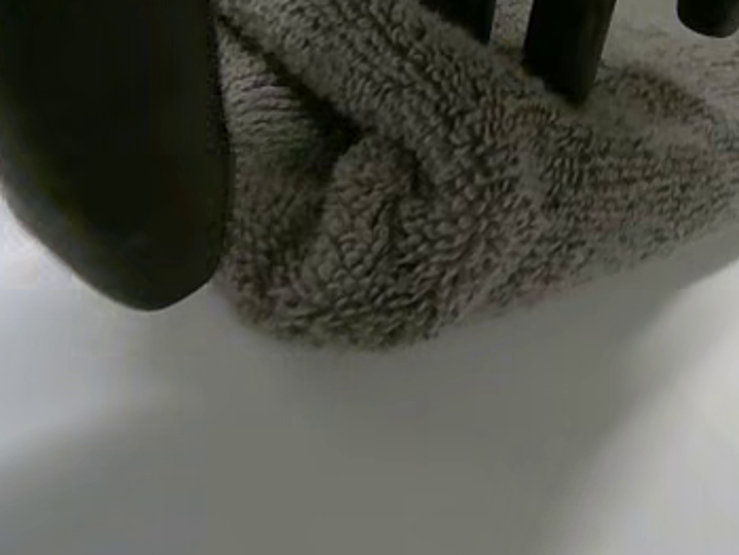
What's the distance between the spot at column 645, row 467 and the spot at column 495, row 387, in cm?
Approximately 4.7 cm
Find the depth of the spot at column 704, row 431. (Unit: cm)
Approximately 23.7 cm
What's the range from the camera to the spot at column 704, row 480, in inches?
Approximately 8.9 in
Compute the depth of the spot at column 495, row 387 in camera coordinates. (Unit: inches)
Approximately 8.9 in
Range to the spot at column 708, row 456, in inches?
Approximately 9.1 in
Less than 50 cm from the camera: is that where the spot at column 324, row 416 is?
Yep
